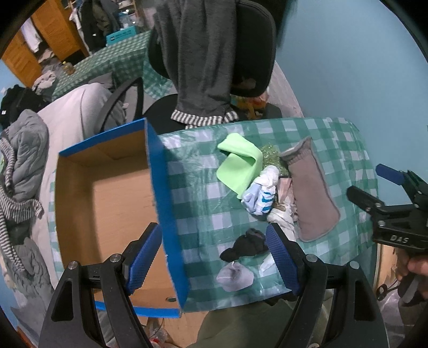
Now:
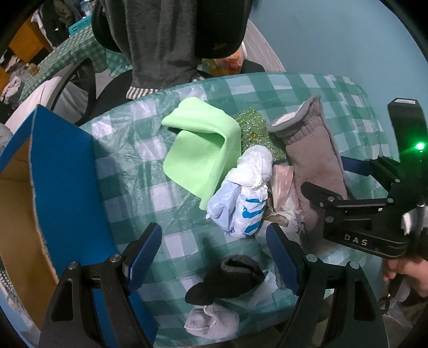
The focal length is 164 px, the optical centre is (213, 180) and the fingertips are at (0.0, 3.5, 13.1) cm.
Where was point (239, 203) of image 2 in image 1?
[260, 194]
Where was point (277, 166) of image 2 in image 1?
[281, 178]
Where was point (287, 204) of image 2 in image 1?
[286, 200]
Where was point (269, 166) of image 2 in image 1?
[277, 177]
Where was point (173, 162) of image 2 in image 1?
[223, 170]
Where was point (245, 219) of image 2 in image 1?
[263, 203]
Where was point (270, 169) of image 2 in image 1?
[277, 179]
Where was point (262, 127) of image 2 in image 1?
[275, 155]
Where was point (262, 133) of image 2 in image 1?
[275, 159]
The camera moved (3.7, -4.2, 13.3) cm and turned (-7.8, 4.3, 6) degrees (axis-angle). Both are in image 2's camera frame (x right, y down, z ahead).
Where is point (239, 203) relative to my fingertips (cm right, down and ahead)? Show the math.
In image 1: (260, 194)
Lens distortion: small
With the camera's turn undone = (260, 194) rotated by (7.8, -4.3, -6) degrees = (247, 167)
Shift in y = 167 - 203 = -36 px
Pixels from centre = 167 - 180 = -13 px
Depth = (focal length × move down - pixels from centre × move ahead) / shift = (164 × (-4.2) - (-13) × 13.3) / (-36) = (-688.8 - (-172.9)) / (-36) = -515.9 / (-36) = 14.3 cm
Right of the camera = (x - centre x) × depth / focal length = (239 - 213) × 14.3 / 164 = 2.3 cm
Down from the camera = (y - centre y) × depth / focal length = (203 - 180) × 14.3 / 164 = 2.0 cm
Offset = (right, down, depth) - fingertips = (2.3, 2.0, 14.3) - (0.0, 3.5, 13.1) = (2.3, -1.5, 1.2) cm
Between the fingers? no
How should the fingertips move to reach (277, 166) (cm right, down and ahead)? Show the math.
In image 1: (281, 178)
Lens distortion: too large to triangulate
Depth by eye ≈ 17.8 cm
Right of the camera ≈ 7.4 cm
Down from the camera ≈ -1.6 cm
Offset = (right, down, depth) - fingertips = (7.4, -1.6, 17.8) - (0.0, 3.5, 13.1) = (7.4, -5.1, 4.7) cm
Between the fingers? no
